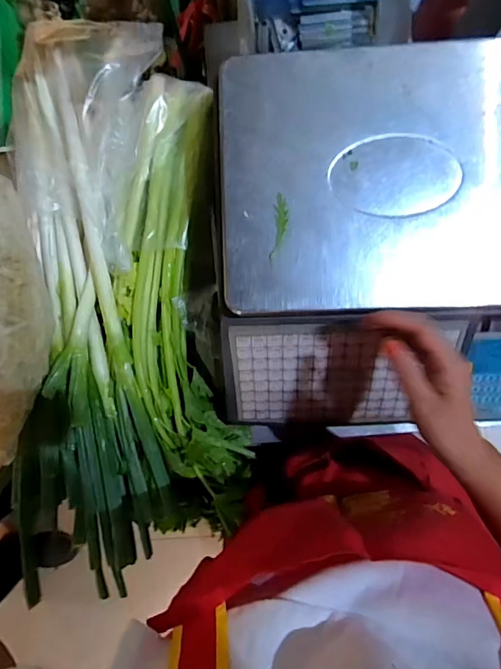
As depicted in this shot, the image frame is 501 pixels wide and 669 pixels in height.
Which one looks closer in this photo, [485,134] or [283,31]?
[485,134]

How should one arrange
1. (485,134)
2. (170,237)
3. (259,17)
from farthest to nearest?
(259,17)
(170,237)
(485,134)

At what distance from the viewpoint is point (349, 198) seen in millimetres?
432

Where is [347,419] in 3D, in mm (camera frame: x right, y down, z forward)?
(122, 107, 555)

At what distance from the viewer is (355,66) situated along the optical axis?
0.431m

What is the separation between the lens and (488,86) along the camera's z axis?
0.423 m

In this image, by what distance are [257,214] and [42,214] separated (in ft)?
1.044

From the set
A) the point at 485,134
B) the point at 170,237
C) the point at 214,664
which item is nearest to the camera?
the point at 214,664

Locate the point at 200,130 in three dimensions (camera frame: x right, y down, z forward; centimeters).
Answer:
(-6.2, -25.1, 54.0)

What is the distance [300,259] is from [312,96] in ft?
0.526

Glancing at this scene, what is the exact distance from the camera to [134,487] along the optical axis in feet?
1.821

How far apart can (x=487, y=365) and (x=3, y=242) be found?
550 mm

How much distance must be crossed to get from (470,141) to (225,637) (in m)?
0.457

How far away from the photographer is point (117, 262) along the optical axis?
54.1 centimetres

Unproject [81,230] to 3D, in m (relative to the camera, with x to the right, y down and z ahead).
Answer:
(-0.218, -0.134, 0.565)

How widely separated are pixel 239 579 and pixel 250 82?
42.3cm

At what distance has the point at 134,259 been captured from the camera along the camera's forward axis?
0.545 meters

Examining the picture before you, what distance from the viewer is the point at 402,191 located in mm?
431

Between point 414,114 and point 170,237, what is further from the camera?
point 170,237

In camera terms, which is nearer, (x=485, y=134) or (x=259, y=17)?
(x=485, y=134)

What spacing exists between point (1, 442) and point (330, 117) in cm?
47.6

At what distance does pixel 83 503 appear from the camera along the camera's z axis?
55.4 centimetres

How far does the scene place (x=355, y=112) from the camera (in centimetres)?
43.4
